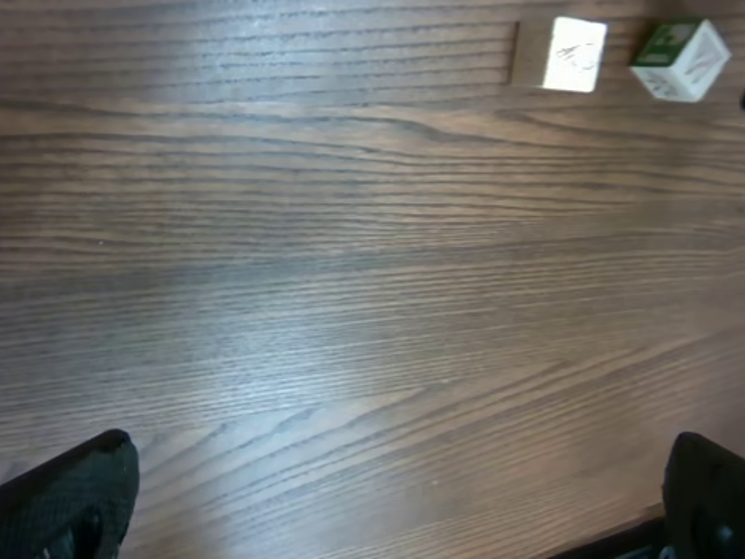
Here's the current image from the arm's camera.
How far are you from the white block at column 576, row 55? Measure from the fingertips. (Unit: mm)
Estimated at 213 mm.
How far are you from the tilted block at column 679, row 61? Measure from the fingertips. (Unit: mm)
Estimated at 261 mm.
